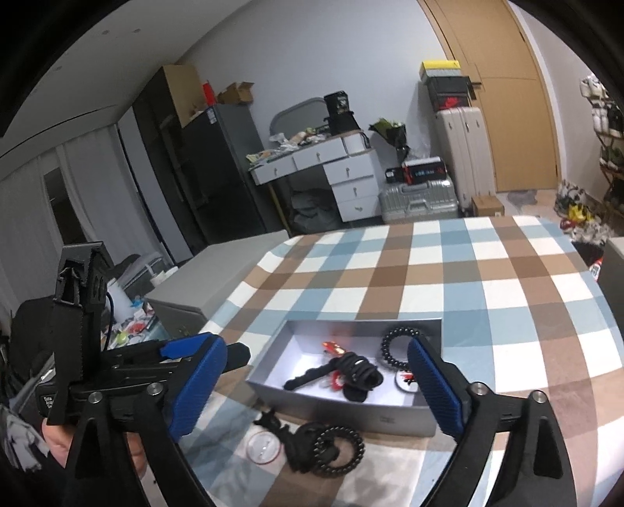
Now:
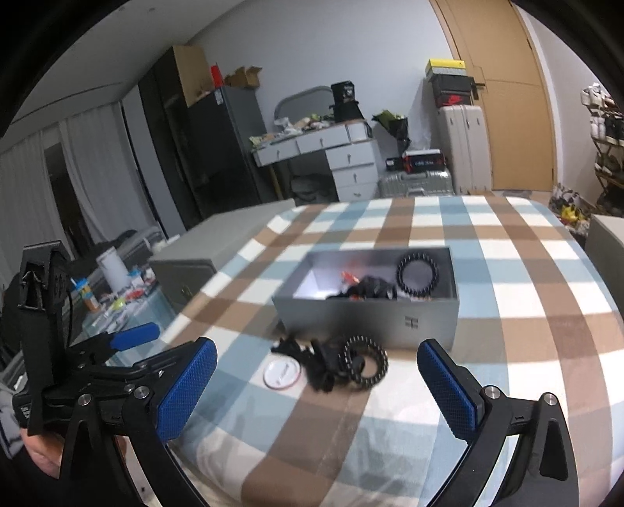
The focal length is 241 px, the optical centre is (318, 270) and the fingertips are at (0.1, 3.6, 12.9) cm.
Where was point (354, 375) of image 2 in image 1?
[326, 467]
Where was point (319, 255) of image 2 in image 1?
[300, 323]
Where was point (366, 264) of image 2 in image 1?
[350, 335]
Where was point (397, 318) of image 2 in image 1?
[372, 415]
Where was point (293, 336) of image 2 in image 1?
[274, 410]
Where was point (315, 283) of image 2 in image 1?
[299, 347]
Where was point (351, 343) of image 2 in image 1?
[326, 433]
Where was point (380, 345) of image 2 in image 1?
[358, 432]
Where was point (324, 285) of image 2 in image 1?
[308, 349]
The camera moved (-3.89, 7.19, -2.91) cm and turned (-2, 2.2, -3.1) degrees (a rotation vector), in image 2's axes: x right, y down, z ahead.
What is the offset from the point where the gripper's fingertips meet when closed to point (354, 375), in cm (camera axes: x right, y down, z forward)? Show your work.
Match in image 1: (326, 467)
Lens distortion: too large to triangulate
Depth ≈ 18.4 cm
Right of the camera ≈ 3.0 cm
Down from the camera ≈ 8.7 cm
From the fingertips = (right, down, depth) - fingertips = (3.0, 8.7, 18.4) - (0.1, 3.6, 12.9) = (2.9, 5.1, 5.5) cm
Between the fingers? no
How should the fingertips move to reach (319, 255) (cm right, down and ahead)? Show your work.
Match in image 1: (300, 323)
Lens distortion: small
Corrected for the turn = (300, 323) rotated by (2, -2.2, 3.1) degrees = (288, 313)
Disparity in y = 313 - 255 = 58 px
Pixels from centre = 313 - 270 = 43 px
Depth = (focal length · move down - pixels from centre · move ahead) / disparity = (241 · 7.19 - 43 · (-2.91)) / 58 = (1732.79 - (-125.13)) / 58 = 1857.92 / 58 = 32.0 cm
Right of the camera = (x - centre x) · depth / focal length = (319 - 318) · 32.0 / 241 = 0.1 cm
Down from the camera = (y - centre y) · depth / focal length = (255 - 270) · 32.0 / 241 = -2.0 cm
From the fingertips = (right, down, depth) - fingertips = (0.1, -2.0, 32.0) - (0.1, 3.6, 12.9) = (0.0, -5.6, 19.1) cm
Between the fingers? no
